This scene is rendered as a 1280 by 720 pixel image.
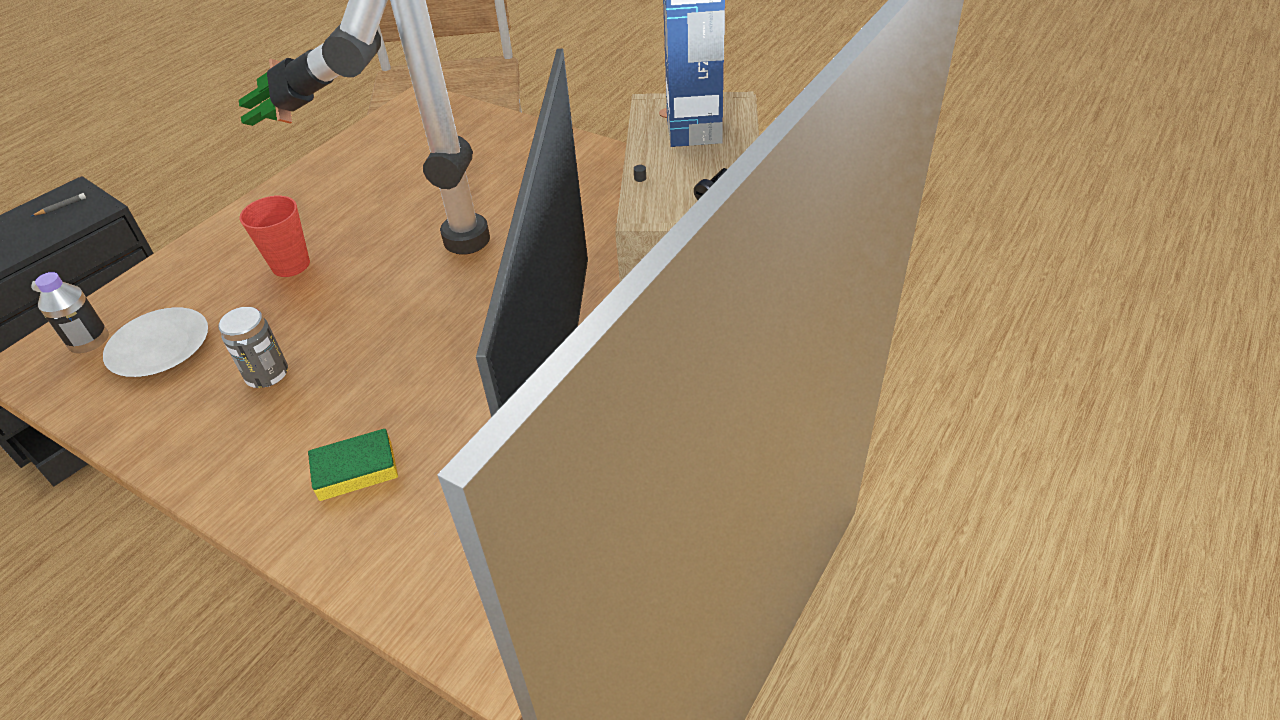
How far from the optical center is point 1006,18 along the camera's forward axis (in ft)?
12.351

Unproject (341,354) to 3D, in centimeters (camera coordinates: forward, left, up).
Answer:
(129.0, 44.0, 0.8)

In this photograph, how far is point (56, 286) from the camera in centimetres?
125.7

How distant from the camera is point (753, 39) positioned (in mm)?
3745

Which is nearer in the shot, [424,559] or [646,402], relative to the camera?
[646,402]

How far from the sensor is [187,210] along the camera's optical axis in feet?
9.993

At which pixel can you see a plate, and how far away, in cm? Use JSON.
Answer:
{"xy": [155, 342], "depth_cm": 132.3}

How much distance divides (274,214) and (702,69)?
0.745m

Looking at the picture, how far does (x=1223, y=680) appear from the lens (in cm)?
171.2

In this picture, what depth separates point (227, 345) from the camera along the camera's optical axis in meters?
1.189

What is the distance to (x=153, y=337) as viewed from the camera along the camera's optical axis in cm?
133.1

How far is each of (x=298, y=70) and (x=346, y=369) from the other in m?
0.430

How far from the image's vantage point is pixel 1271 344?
92.02 inches

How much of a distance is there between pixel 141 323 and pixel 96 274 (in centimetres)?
103.9

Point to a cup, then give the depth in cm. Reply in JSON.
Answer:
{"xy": [277, 238], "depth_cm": 136.2}

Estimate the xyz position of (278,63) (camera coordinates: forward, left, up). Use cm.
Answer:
(127.6, 52.7, 43.2)

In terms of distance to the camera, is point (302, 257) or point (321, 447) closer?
point (321, 447)

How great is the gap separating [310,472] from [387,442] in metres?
0.099

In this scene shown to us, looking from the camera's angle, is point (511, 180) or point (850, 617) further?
point (850, 617)
